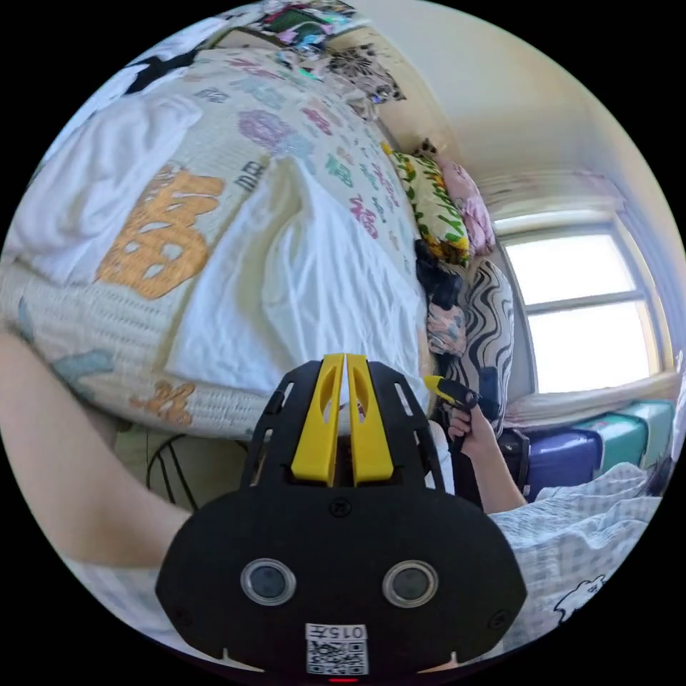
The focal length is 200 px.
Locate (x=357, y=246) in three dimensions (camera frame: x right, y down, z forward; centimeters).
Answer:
(2.7, -23.6, 42.4)

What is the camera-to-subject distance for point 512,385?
44.06 inches

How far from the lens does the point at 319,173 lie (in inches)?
13.67

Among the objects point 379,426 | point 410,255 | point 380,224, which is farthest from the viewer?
point 410,255

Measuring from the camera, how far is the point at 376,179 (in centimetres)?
63.9

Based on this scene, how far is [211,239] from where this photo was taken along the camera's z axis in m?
0.177

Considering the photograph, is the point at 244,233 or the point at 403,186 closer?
the point at 244,233

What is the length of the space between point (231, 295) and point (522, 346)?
5.728 ft

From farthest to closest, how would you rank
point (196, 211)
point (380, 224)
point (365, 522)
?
point (380, 224) → point (196, 211) → point (365, 522)

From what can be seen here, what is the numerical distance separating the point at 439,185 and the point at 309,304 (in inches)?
66.62

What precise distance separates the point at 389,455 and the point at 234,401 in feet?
0.645

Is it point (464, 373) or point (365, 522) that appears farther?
point (464, 373)

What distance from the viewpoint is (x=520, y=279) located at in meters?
1.437

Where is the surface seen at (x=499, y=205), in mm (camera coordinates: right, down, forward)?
(1554, -1461, 1340)

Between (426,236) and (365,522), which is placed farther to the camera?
(426,236)

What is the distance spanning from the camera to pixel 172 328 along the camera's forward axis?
0.143 m

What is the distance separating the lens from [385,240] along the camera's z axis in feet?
1.873

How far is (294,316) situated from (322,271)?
4.14 inches

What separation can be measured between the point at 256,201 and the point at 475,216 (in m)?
1.653

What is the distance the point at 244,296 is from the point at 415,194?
5.009ft

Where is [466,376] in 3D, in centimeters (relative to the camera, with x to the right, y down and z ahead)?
(53.5, 11.6, 79.1)

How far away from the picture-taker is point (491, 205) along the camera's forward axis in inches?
54.84

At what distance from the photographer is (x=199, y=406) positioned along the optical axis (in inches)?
6.88
